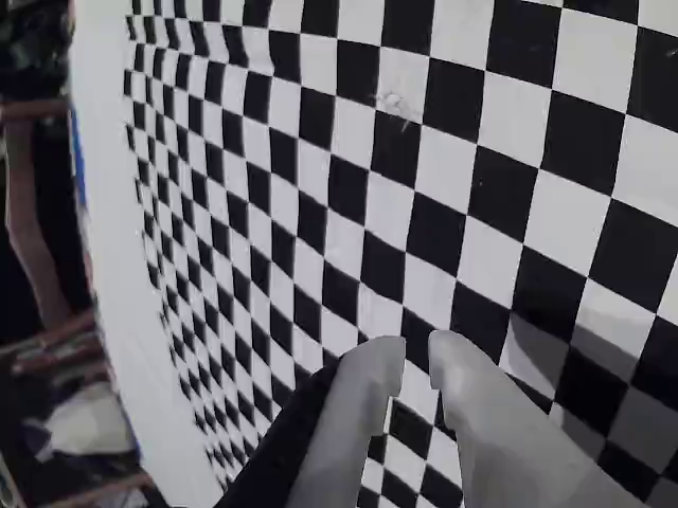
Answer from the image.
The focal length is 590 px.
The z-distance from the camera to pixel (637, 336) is 12.5 centimetres.
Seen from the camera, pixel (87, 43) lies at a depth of 43.6 centimetres.
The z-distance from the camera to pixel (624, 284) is 12.4 centimetres.
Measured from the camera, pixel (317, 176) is 20.6 centimetres away.
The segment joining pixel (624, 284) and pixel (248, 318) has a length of 20.6 centimetres.
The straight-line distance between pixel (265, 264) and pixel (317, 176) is 6.7 centimetres.
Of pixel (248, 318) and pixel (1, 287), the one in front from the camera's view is pixel (248, 318).
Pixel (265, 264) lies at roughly 25.7 centimetres from the camera.
